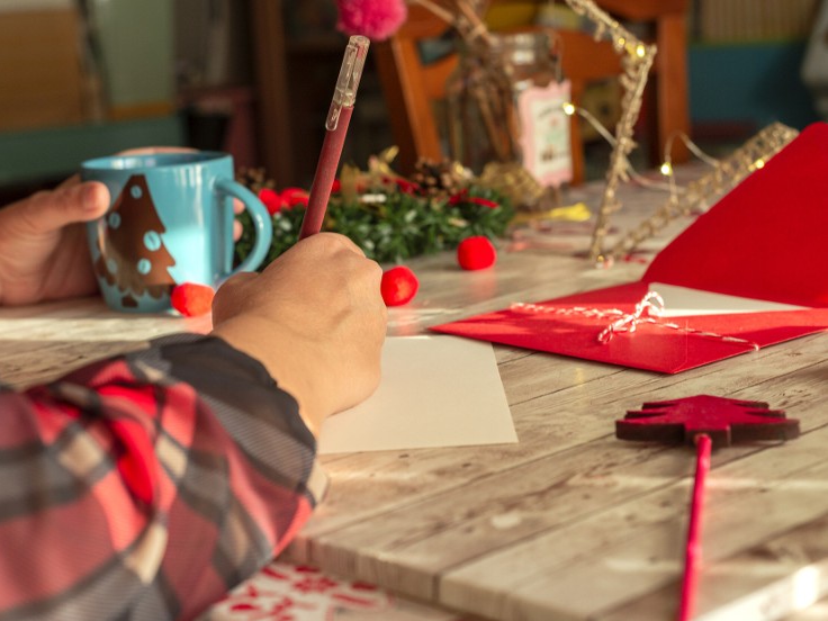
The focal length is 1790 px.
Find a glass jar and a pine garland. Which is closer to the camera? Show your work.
Glass jar: pixel (509, 104), depth ≈ 141.5 cm
Pine garland: pixel (396, 216), depth ≈ 124.2 cm
Comparison: 124.2 < 141.5
Closer to the camera: pine garland
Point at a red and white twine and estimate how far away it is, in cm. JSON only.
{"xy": [629, 321], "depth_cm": 100.7}
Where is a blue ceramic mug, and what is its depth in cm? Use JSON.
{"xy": [168, 226], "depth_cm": 111.4}
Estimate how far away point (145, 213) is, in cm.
111.1
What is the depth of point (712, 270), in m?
1.084
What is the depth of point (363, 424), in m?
0.877
